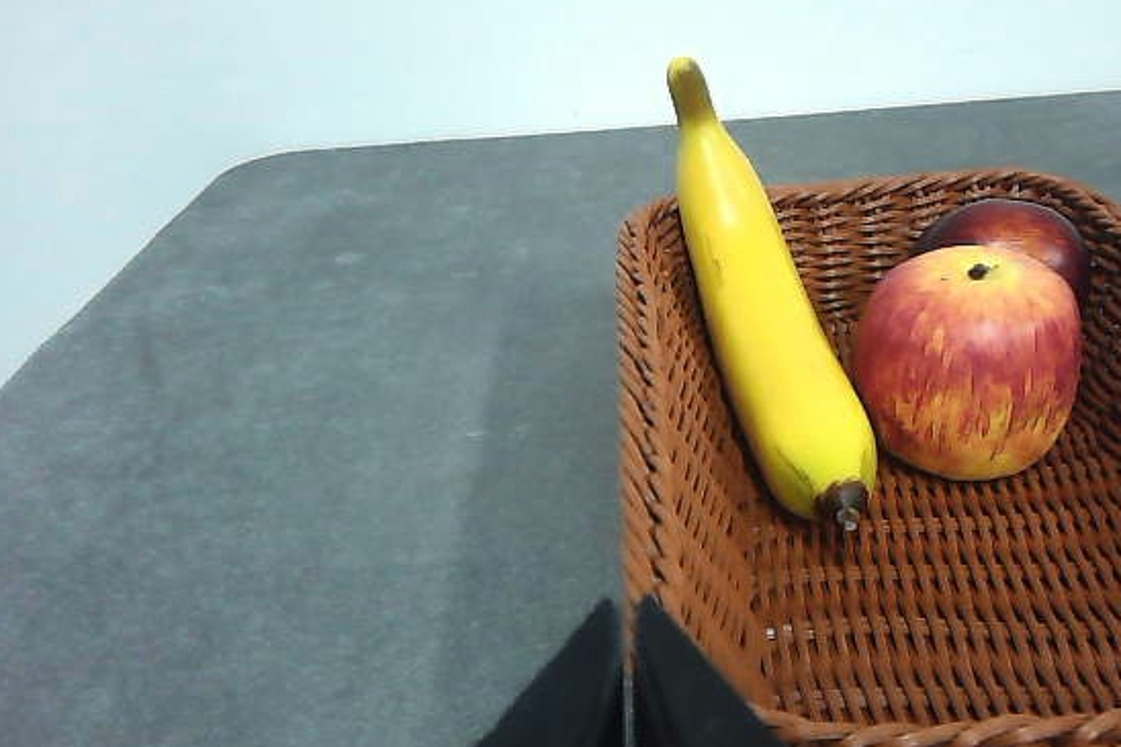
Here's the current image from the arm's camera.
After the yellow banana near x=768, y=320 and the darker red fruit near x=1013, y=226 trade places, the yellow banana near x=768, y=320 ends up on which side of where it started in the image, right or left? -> right
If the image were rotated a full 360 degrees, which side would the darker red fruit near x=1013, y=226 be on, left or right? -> right
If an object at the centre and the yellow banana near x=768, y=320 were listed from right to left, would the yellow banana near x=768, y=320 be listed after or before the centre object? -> before
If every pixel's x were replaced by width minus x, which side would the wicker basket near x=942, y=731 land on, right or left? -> left
